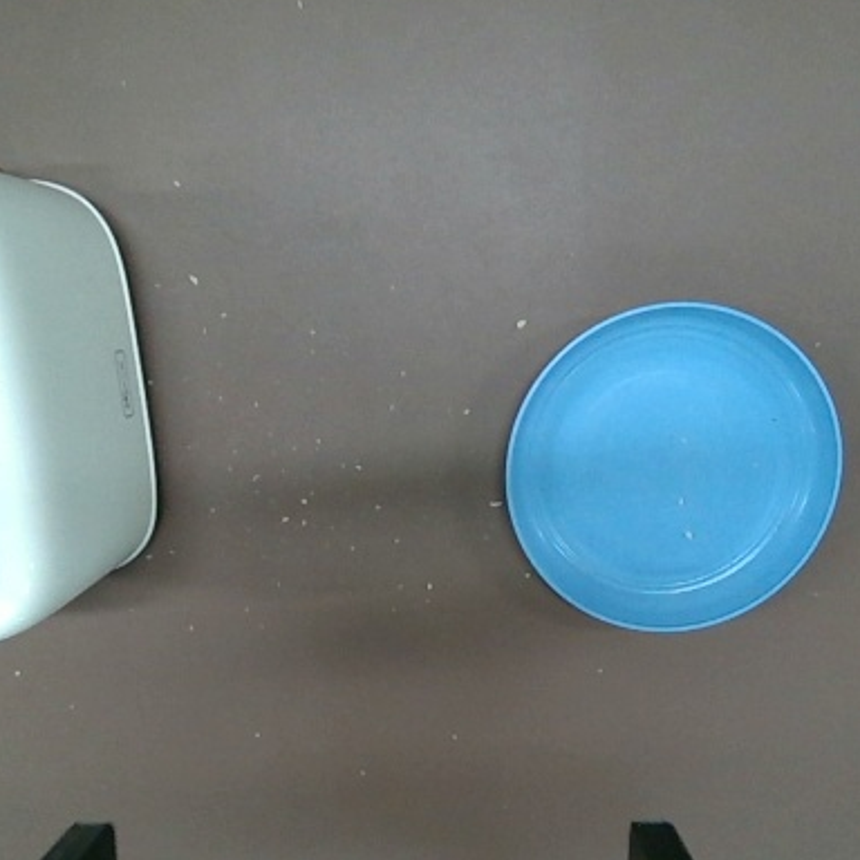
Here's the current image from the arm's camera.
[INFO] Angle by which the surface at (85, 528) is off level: 88°
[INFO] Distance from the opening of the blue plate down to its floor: 1.6 centimeters
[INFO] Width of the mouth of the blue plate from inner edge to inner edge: 18.8 centimeters
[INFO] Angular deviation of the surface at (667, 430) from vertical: 89°
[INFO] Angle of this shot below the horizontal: 81°
